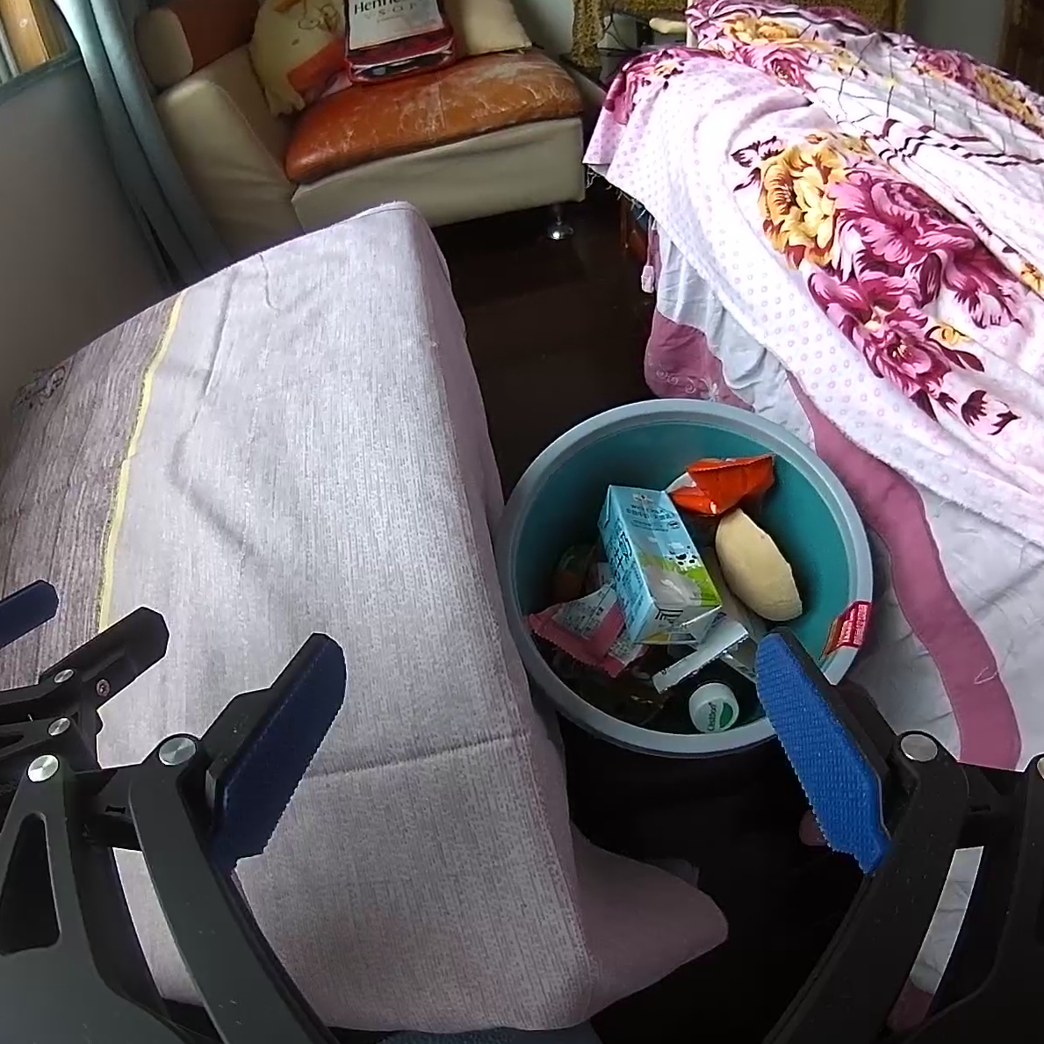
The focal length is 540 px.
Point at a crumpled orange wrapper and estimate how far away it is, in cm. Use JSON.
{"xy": [724, 484], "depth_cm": 36.3}
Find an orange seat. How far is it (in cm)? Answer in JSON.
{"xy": [438, 111], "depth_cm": 89.5}
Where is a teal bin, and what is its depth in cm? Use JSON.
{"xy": [846, 523], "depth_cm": 31.2}
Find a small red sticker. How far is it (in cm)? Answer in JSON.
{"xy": [849, 625], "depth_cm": 27.4}
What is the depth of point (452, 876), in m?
0.18
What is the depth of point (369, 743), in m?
0.21
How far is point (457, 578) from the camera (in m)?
0.26
